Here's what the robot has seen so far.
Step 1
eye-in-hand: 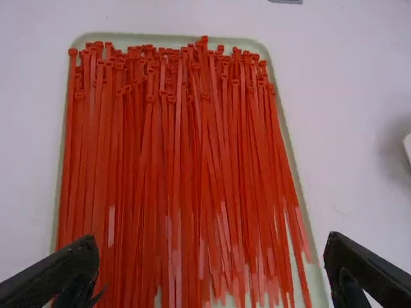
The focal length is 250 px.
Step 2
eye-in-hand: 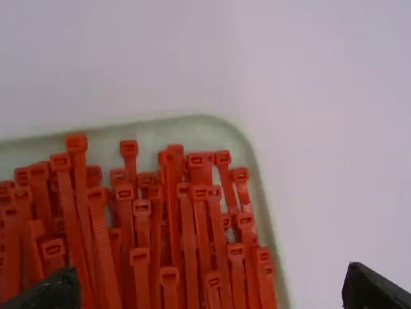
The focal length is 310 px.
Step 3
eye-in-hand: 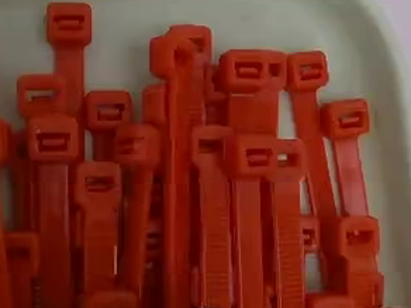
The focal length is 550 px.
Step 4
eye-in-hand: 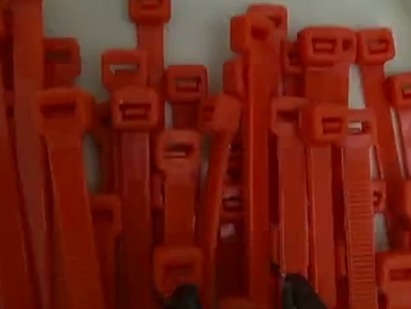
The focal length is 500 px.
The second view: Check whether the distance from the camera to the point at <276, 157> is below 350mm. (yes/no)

Yes

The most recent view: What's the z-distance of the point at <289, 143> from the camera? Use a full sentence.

The camera sees the point at <289, 143> at a depth of 108mm.

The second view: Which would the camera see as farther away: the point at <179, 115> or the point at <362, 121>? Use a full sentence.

Of the point at <179, 115> and the point at <362, 121>, the more remote from the camera is the point at <362, 121>.

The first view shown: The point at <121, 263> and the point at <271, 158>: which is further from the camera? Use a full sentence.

Between the point at <121, 263> and the point at <271, 158>, the greater distance from the camera belongs to the point at <271, 158>.

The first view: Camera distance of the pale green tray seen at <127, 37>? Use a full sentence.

The range from the camera to the pale green tray seen at <127, 37> is 331mm.

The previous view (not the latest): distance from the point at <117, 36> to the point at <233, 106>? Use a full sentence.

The distance from the point at <117, 36> to the point at <233, 106> is 29mm.

